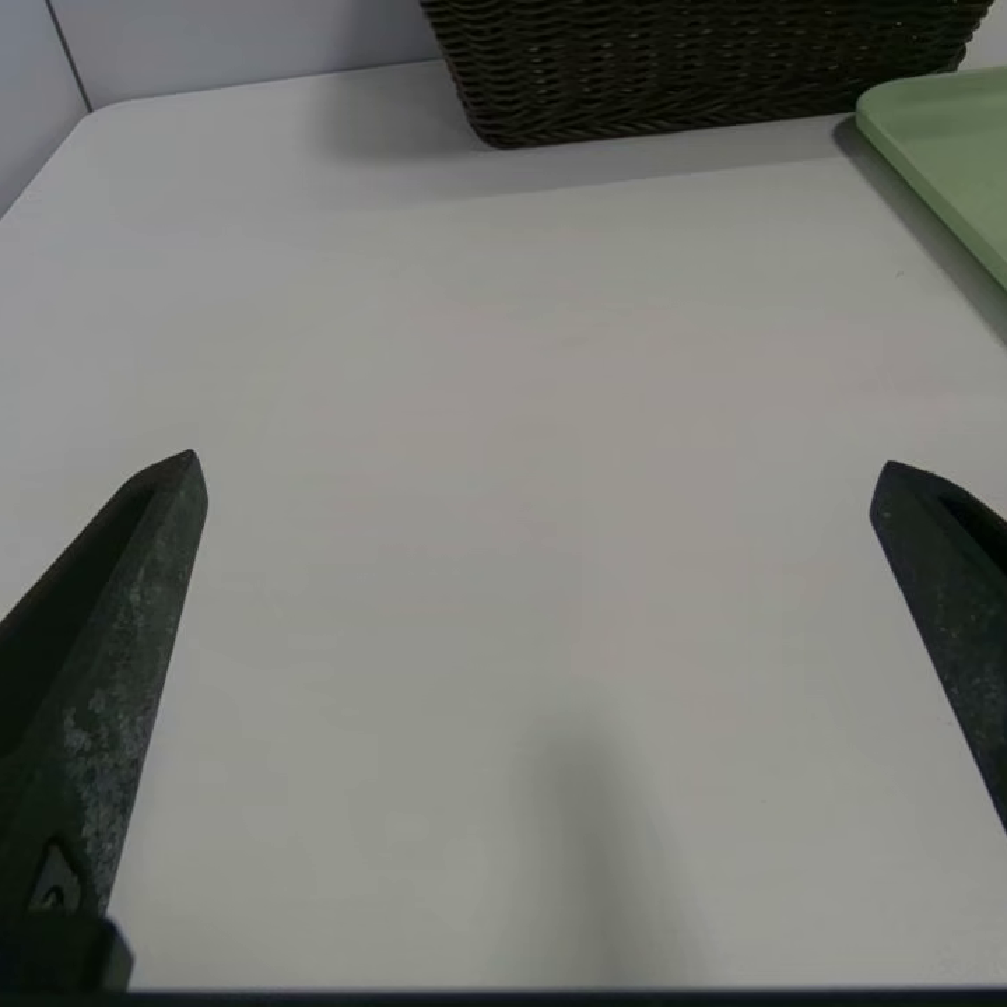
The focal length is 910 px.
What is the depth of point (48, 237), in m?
0.440
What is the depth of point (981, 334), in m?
0.291
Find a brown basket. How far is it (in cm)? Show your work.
Position in the image: (575, 67)
Endpoints: (452, 74), (927, 74)
Size in the image = 927 − 452 = 475 px
Physical size ≈ 22.5 cm
Distance = focal length × physical size ÷ size in the image = 910 × 22.5 ÷ 475 = 43.1 cm
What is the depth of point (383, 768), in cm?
20.2
